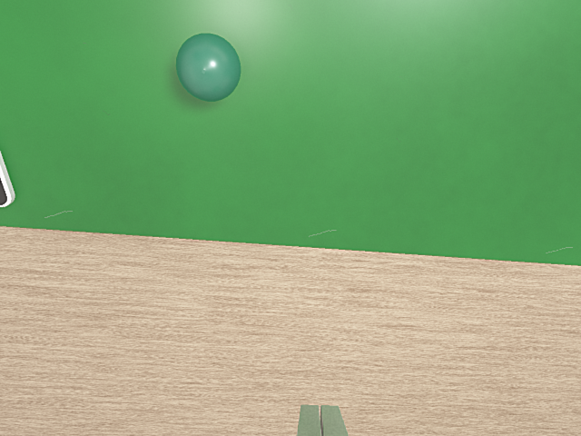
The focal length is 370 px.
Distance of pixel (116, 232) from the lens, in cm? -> 32.9 cm.
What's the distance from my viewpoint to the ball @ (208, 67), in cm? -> Somewhere near 23.2 cm.
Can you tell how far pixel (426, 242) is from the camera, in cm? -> Roughly 34.5 cm from the viewpoint.
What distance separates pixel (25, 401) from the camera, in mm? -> Maybe 1683 mm.
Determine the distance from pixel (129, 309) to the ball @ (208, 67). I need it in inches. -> My estimate is 56.9 in.
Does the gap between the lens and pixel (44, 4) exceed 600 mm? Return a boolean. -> False
